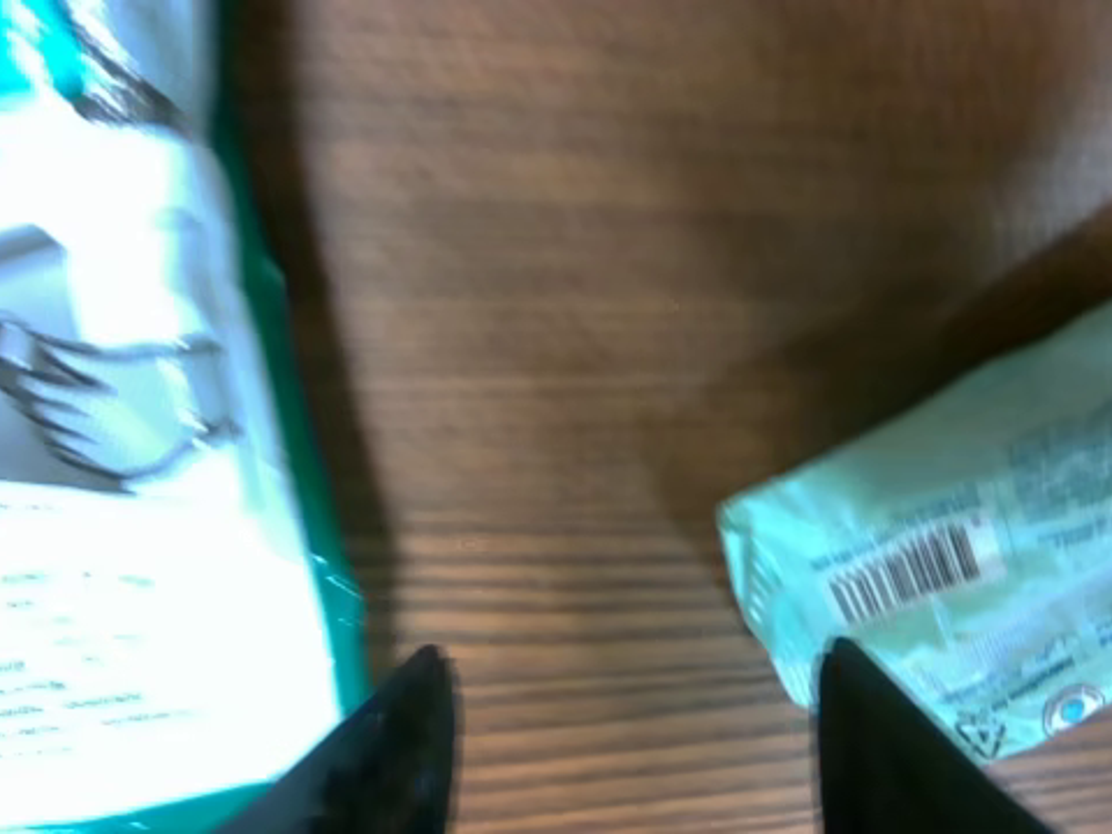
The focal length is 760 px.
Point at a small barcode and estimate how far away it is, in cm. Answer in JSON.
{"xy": [927, 564], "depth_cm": 12.5}
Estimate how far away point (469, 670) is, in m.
0.140
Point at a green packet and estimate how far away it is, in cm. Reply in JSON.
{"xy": [1057, 529], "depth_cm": 12.5}
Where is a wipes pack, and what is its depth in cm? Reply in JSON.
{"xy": [130, 672], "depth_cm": 11.2}
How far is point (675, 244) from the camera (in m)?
0.116
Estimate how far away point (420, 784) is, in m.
0.080
